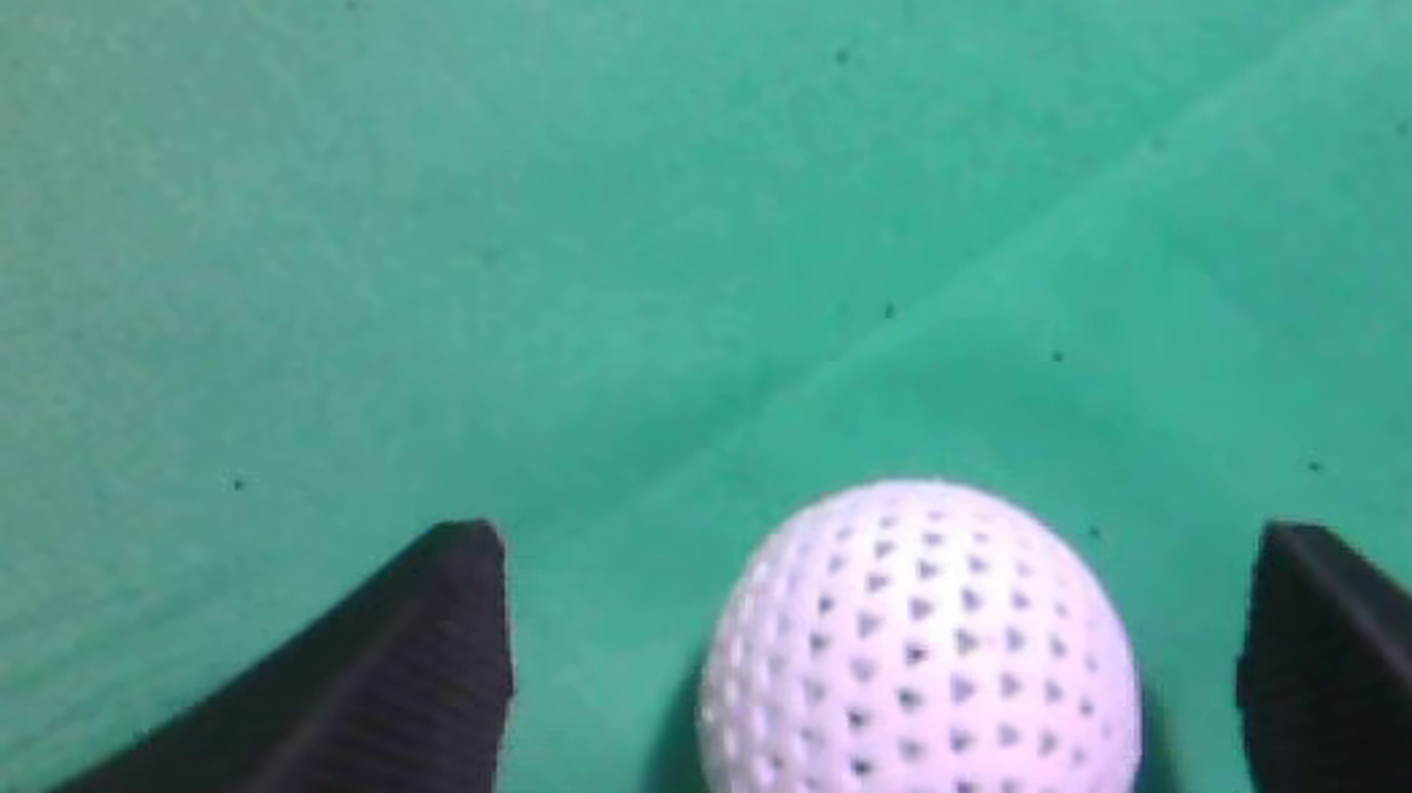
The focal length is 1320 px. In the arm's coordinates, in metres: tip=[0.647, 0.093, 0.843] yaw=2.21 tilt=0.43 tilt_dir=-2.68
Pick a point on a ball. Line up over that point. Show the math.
Ball: at (919, 716)
Where the gripper would land: (889, 623)
Gap right in the picture ≈ 0.001 m
Gap up in the picture ≈ -0.003 m
Picture right, in the arm's axes = (cos(yaw), sin(yaw)) = (cos(2.21), sin(2.21)) = (-0.597, 0.803)
Picture up, in the arm's axes = (-sin(yaw), cos(yaw)) = (-0.803, -0.597)
Move = gap right × picture right + gap up × picture up = 0.001 × (-0.597, 0.803) + (-0.003) × (-0.803, -0.597) = (0.002, 0.003) m
Target = tip + move = (0.647, 0.093) + (0.002, 0.003) = (0.649, 0.096) m
Distance to move = √(0.002² + 0.003²) = 0.004 m
Lined up to begin with (within 0.02 m)? 0.004 < 0.02, so yes
